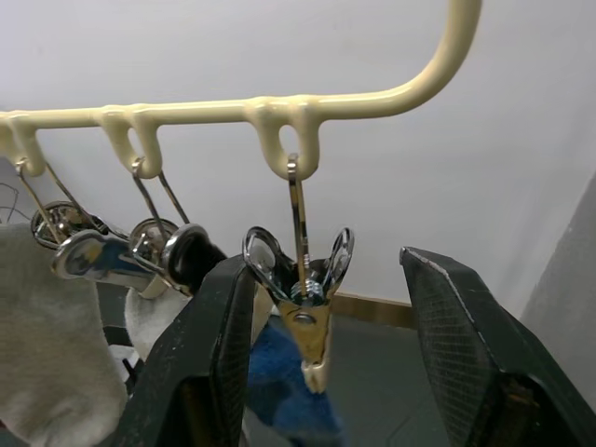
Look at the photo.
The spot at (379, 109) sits 0.101 m from the camera.
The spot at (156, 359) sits 0.065 m from the camera.
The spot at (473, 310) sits 0.069 m from the camera.
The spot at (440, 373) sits 0.078 m from the camera.
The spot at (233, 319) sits 0.072 m from the camera.
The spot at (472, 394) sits 0.066 m from the camera.
